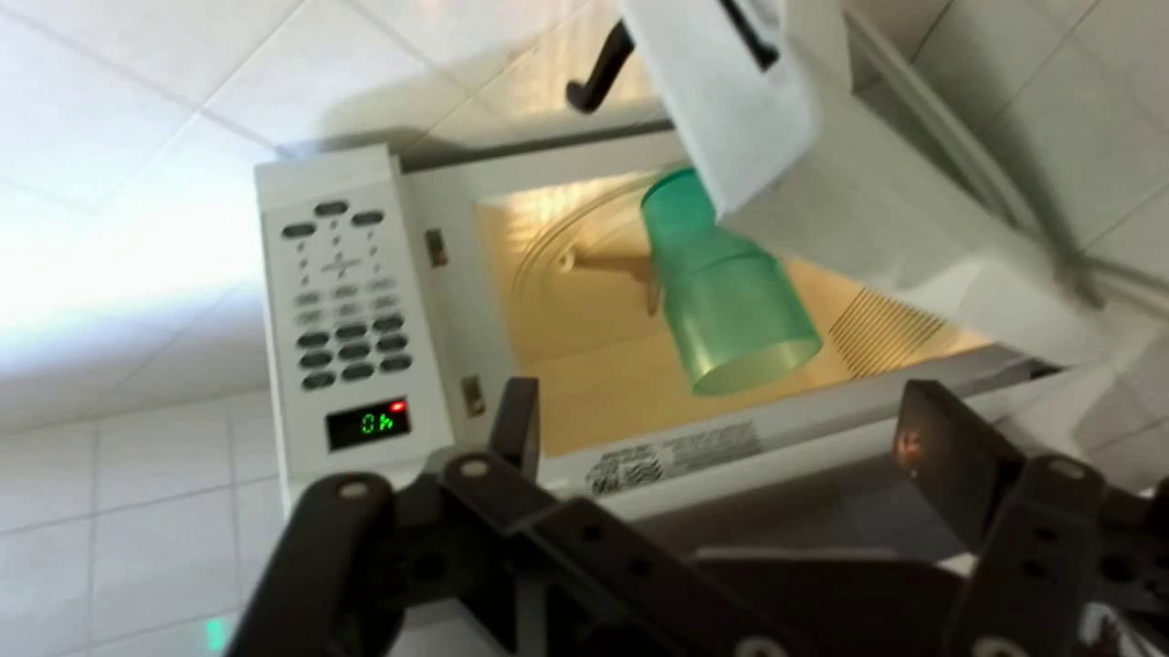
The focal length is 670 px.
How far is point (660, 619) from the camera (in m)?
0.074
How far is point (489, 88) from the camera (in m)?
0.420
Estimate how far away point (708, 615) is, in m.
0.074
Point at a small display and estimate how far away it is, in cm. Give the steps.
Position in the image: (371, 422)
Endpoints: (328, 433), (408, 414)
Size in the image = sqrt((408 - 328)**2 + (433 - 414)**2) = 82 px
Physical size ~ 3.8 cm
Depth = focal length * physical size / size in the image = 670 * 3.8 / 82 = 31.0 cm
